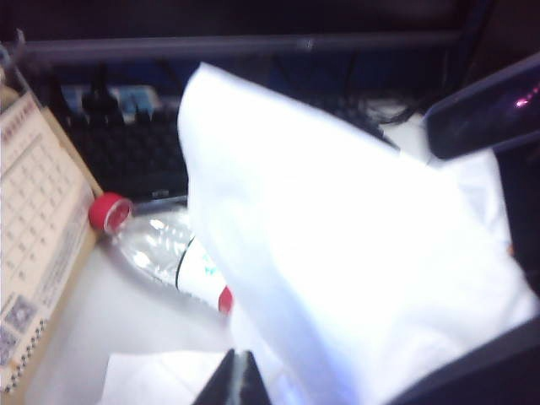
Can you tell me which way the gripper should slide sideways to avoid the desk calendar @ (34, 237)?

right

Would going 14 inches forward take the gripper's fingertips beyond the desk calendar @ (34, 237)? (Y/N)

Y

